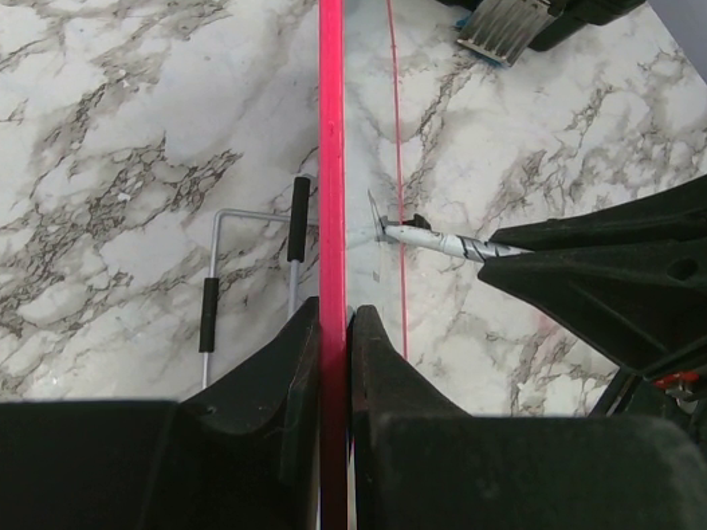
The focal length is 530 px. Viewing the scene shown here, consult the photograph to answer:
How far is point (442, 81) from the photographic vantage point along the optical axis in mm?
493

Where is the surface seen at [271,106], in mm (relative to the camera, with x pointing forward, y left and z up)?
(422, 66, 128)

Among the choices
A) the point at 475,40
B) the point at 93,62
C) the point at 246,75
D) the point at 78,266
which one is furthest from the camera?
the point at 475,40

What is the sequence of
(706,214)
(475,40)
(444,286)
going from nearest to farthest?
(706,214), (444,286), (475,40)

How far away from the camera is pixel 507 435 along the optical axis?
3.4cm

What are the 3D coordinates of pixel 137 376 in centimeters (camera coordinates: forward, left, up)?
(35.1, 14.4, -7.4)

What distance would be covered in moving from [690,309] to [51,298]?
1.157 ft

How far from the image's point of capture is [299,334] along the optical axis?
0.379ft

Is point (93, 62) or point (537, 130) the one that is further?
point (537, 130)

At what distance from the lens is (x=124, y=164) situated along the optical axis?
0.371m

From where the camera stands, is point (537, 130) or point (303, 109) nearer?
point (303, 109)

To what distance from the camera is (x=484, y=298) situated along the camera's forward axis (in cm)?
46.8

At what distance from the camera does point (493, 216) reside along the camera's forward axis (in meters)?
0.487

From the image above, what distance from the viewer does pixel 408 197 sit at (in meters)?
0.456

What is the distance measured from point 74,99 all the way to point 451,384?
0.360 meters

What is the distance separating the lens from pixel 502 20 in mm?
478

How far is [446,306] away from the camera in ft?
1.479

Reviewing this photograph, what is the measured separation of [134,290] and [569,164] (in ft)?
1.412

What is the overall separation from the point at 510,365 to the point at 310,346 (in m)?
0.391

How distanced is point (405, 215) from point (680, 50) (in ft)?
1.575

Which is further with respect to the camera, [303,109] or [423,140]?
[423,140]

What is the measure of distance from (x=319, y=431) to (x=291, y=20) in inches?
16.33

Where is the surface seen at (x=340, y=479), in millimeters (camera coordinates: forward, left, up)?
(106, 3, -43)
